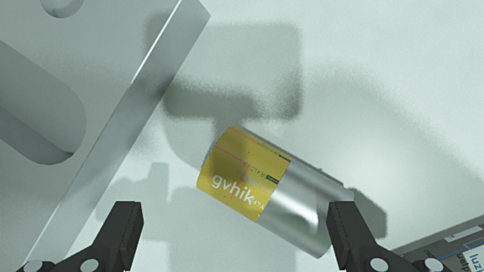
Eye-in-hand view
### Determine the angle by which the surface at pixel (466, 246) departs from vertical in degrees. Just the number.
1

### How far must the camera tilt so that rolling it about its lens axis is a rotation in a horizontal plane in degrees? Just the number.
9

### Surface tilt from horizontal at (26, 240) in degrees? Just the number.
0

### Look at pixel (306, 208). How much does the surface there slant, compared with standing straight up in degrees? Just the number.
79

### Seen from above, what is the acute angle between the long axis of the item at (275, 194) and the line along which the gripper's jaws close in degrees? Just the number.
29

